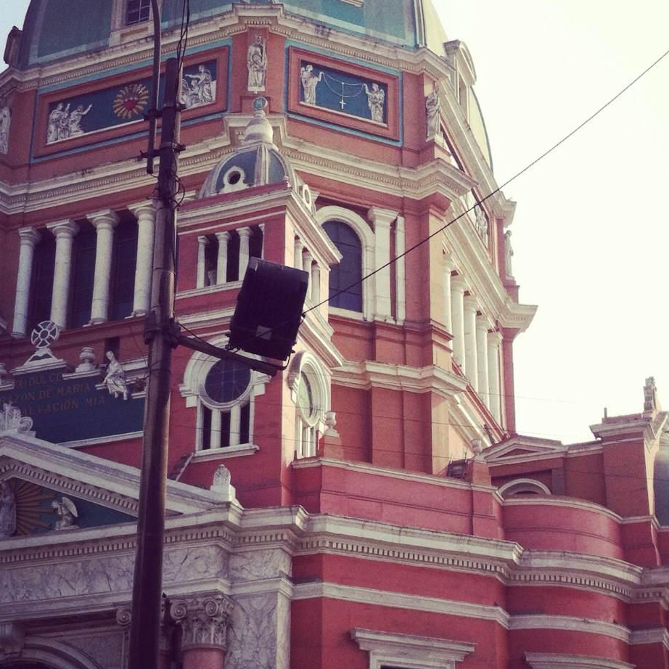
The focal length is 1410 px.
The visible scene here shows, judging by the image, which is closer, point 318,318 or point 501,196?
point 318,318

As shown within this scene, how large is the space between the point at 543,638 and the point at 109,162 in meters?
16.9

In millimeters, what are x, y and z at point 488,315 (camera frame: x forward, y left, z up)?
(41343, -4519, 565)

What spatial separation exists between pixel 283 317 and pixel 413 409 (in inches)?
841

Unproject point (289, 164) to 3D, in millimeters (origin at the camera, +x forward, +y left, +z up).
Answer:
(30571, 983, 3690)

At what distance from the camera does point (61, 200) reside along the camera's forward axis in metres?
36.5

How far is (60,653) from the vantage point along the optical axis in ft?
84.3

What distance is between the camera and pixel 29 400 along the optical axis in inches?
1121

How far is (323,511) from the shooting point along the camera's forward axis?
1014 inches

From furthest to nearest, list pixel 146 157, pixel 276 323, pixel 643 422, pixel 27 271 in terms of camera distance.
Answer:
1. pixel 27 271
2. pixel 643 422
3. pixel 146 157
4. pixel 276 323

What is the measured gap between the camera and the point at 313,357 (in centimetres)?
2893

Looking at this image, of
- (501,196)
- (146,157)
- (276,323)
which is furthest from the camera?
(501,196)

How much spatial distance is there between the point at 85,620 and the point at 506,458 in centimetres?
1071

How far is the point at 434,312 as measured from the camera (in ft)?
114

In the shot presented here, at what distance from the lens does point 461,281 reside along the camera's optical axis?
1524 inches

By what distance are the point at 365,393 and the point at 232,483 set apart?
24.5 ft

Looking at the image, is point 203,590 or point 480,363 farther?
point 480,363

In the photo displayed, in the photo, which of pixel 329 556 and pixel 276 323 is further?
pixel 329 556

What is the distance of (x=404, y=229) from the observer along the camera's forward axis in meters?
35.8

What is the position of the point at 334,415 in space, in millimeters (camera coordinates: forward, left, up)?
(31423, -9, -1795)

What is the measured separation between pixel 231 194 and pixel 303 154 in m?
6.06

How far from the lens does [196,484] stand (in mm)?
26370

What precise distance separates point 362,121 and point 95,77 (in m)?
7.31
